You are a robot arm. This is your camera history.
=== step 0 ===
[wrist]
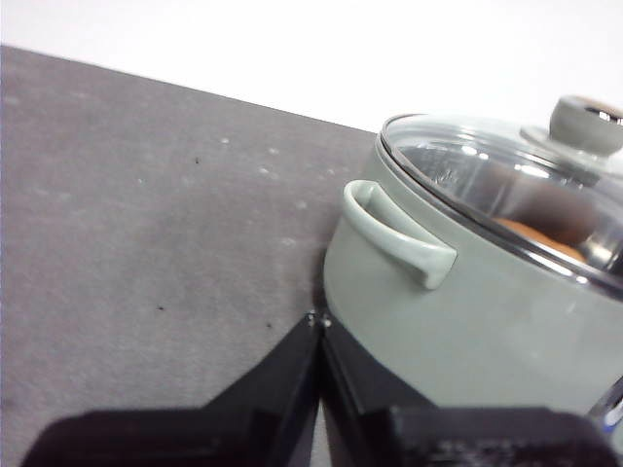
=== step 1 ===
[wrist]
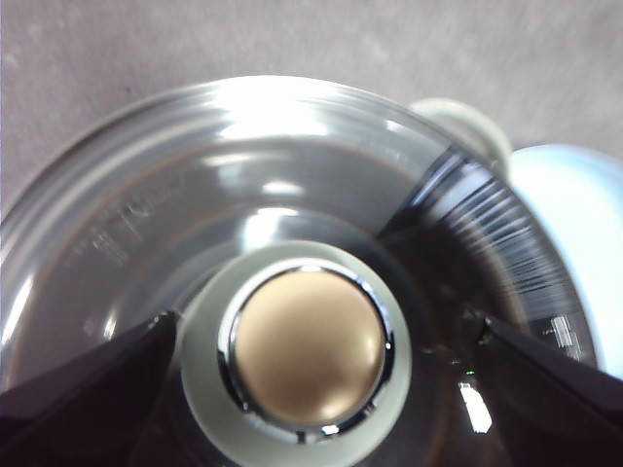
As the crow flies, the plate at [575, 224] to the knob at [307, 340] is 323 millimetres.
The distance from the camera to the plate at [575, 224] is 358 millimetres.
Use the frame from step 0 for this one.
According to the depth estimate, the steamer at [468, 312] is 218 millimetres from the camera.
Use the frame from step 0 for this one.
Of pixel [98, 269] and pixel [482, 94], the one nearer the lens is pixel [98, 269].
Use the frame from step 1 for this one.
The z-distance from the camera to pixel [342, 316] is 119 millimetres.
